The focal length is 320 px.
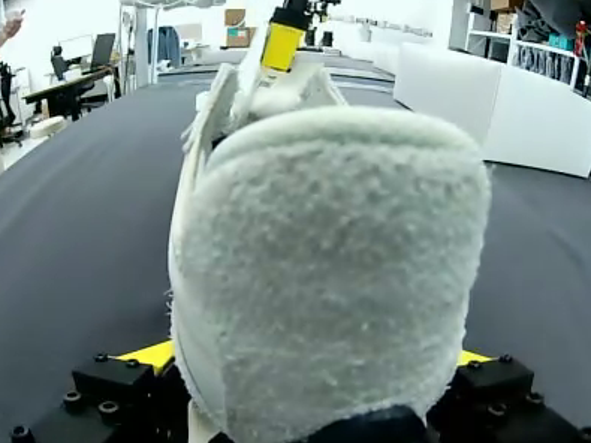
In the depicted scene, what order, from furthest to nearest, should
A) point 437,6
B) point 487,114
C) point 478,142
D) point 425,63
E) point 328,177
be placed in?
point 437,6 > point 425,63 > point 478,142 > point 487,114 > point 328,177

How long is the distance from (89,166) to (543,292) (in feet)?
1.445

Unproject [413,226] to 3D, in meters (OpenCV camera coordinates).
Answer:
(0.020, 0.001, 0.051)

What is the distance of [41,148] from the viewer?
0.358m

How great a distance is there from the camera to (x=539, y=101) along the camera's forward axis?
321 millimetres

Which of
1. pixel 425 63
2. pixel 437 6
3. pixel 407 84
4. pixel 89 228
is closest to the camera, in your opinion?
pixel 89 228

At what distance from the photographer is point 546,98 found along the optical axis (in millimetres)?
316

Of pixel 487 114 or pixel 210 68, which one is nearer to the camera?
pixel 487 114

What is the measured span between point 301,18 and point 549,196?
361 millimetres

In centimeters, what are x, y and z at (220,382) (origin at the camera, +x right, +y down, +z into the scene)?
(-1.6, 3.4, 5.9)

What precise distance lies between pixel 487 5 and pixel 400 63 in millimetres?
4844

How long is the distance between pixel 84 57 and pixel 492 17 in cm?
626.2

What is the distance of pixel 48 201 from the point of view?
23.1 centimetres

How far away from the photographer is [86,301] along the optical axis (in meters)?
0.144

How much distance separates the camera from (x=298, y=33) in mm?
180

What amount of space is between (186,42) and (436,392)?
4.668 meters

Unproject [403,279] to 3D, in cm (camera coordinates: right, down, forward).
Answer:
(1.9, 1.0, 5.3)

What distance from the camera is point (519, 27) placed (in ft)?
8.100

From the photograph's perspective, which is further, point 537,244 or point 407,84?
point 407,84

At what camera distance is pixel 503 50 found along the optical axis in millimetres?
3312

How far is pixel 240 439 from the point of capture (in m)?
0.060

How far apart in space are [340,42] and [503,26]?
238.9 centimetres

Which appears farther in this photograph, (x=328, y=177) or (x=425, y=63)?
(x=425, y=63)
